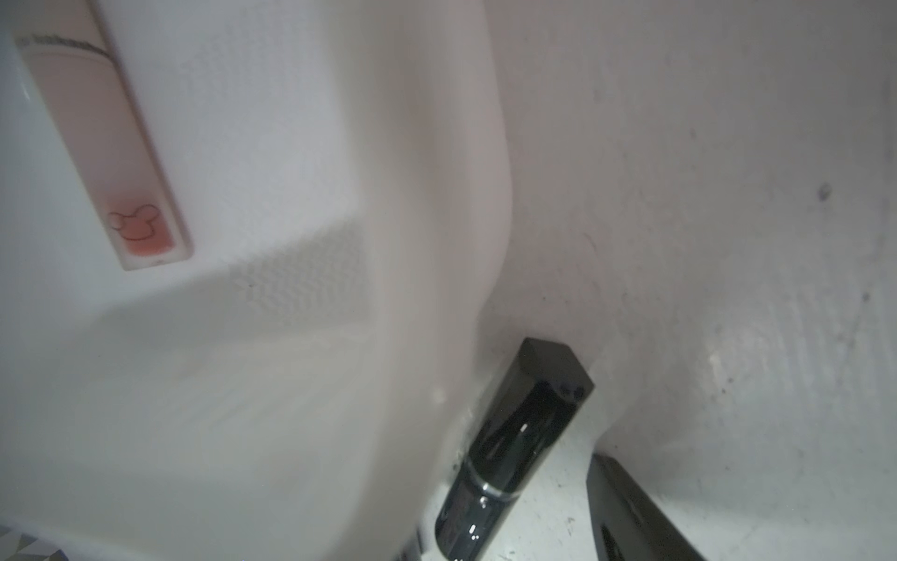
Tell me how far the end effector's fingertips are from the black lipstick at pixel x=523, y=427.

0.023 meters

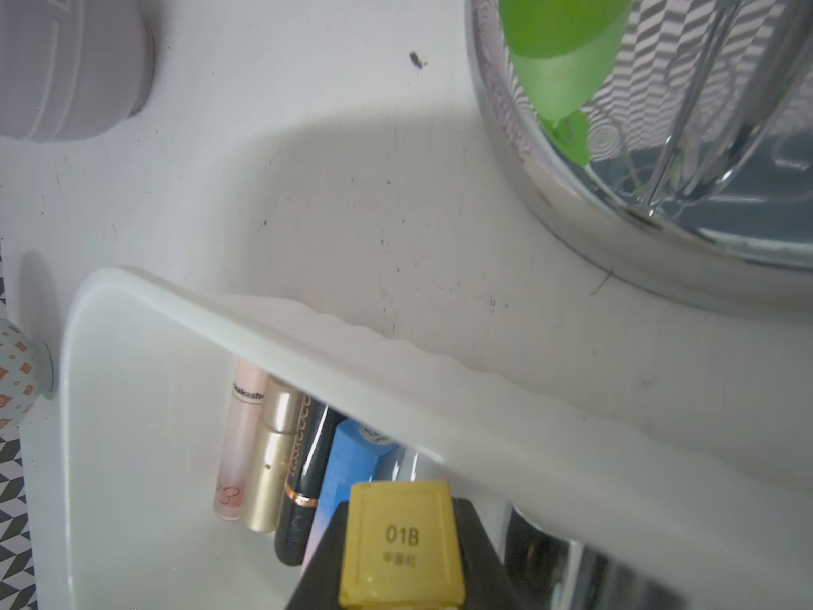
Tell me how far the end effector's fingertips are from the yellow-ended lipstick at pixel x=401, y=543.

0.029 meters

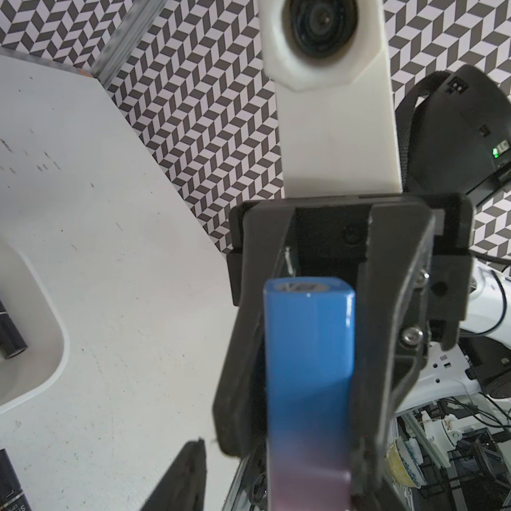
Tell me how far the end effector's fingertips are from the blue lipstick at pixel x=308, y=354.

0.035 meters

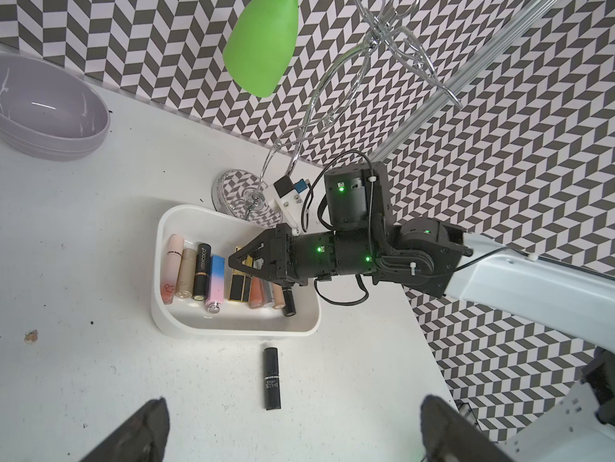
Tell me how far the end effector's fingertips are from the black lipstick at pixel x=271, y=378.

0.304 meters

